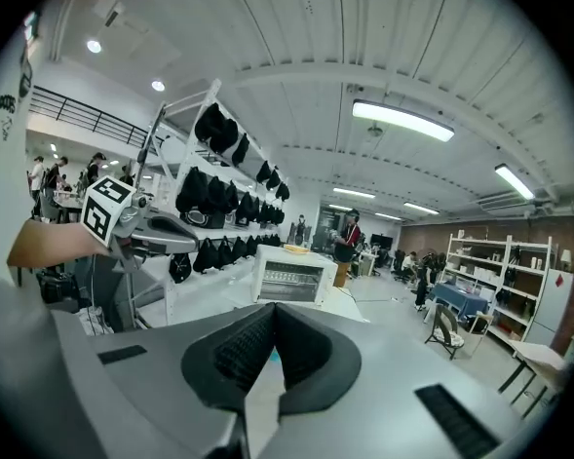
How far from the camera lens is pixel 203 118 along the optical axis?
2.073 feet

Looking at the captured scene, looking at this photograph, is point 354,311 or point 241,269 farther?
point 241,269

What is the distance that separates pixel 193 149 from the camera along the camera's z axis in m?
0.67

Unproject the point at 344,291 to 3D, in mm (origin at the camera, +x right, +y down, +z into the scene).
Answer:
(467, 500, 1100)

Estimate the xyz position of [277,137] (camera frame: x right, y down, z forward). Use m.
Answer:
(-0.185, -1.913, 2.793)

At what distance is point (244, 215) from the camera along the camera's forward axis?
1284 millimetres

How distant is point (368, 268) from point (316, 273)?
5015 millimetres

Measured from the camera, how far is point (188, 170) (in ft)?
2.20

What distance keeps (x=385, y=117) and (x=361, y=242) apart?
1973 millimetres

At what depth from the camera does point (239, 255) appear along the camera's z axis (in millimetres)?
1276

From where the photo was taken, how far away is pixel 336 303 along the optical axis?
2.871 ft

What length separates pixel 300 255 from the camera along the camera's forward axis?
0.82 m

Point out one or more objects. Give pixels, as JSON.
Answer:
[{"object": "toaster oven", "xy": [291, 276]}]

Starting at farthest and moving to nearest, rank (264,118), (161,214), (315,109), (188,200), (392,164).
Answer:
1. (392,164)
2. (264,118)
3. (315,109)
4. (188,200)
5. (161,214)

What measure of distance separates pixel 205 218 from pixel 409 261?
6.30 m

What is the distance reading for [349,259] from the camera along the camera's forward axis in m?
2.50

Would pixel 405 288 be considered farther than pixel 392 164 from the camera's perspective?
Yes

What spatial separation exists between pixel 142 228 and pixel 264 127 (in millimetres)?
2920
